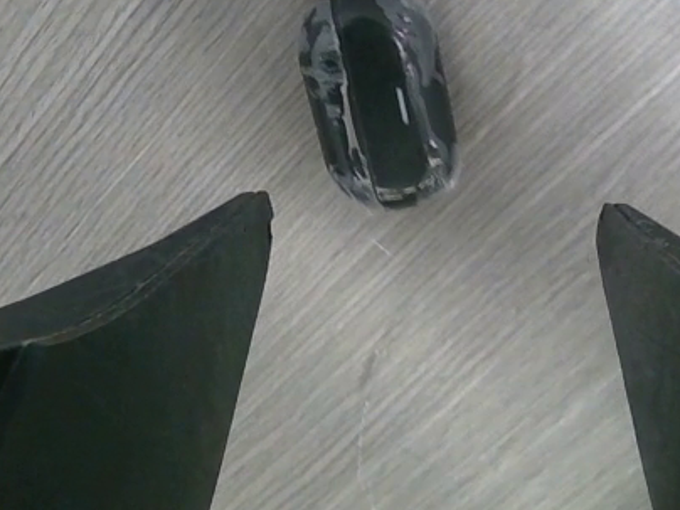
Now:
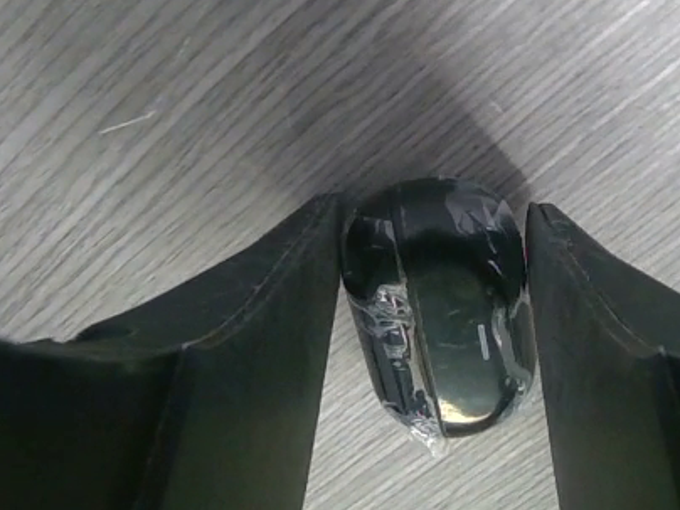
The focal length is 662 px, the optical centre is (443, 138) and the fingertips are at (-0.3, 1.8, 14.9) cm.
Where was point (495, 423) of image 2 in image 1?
[422, 196]
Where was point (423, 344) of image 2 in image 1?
[354, 104]
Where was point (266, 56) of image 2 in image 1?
out of view
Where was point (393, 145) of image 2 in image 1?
out of view
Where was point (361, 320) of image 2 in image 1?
[309, 87]
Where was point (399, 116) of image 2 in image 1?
out of view
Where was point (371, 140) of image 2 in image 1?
out of view
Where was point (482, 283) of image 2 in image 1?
[399, 51]
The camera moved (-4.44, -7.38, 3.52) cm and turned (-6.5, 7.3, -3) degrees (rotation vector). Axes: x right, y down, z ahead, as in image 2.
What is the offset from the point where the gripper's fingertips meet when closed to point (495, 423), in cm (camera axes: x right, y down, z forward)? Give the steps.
Match in image 1: (422, 196)
Lens distortion: small
Corrected for the turn = (422, 196) rotated by (6.5, -7.3, 3) degrees = (336, 118)
Disparity in y = 118 - 423 = -305 px
Pixels from centre = 118 - 138 = -20 px
Depth = (focal length × move down - pixels from centre × move ahead) / disparity = (662 × (-7.38) - (-20) × 3.52) / (-305) = (-4885.56 - (-70.4)) / (-305) = -4815.16 / (-305) = 15.8 cm
Right of the camera = (x - centre x) × depth / focal length = (495 - 443) × 15.8 / 662 = 1.2 cm
Down from the camera = (y - centre y) × depth / focal length = (423 - 138) × 15.8 / 662 = 6.8 cm
From the fingertips = (right, down, depth) - fingertips = (1.2, 6.8, 15.8) - (-0.3, 1.8, 14.9) = (1.5, 5.0, 0.9) cm
Between the fingers? no
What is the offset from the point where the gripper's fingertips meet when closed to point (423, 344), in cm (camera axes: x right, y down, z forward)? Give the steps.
Match in image 1: (354, 104)
Lens distortion: small
Corrected for the turn = (354, 104) rotated by (6.5, -7.3, 3) degrees = (268, 19)
Disparity in y = 19 - 344 = -325 px
Pixels from centre = 19 - 138 = -119 px
Depth = (focal length × move down - pixels from centre × move ahead) / disparity = (662 × (-7.38) - (-119) × 3.52) / (-325) = (-4885.56 - (-418.88)) / (-325) = -4466.68 / (-325) = 13.7 cm
Right of the camera = (x - centre x) × depth / focal length = (423 - 443) × 13.7 / 662 = -0.4 cm
Down from the camera = (y - centre y) × depth / focal length = (344 - 138) × 13.7 / 662 = 4.3 cm
From the fingertips = (right, down, depth) - fingertips = (-0.4, 4.3, 13.7) - (-0.3, 1.8, 14.9) = (-0.1, 2.5, -1.2) cm
Between the fingers? maybe
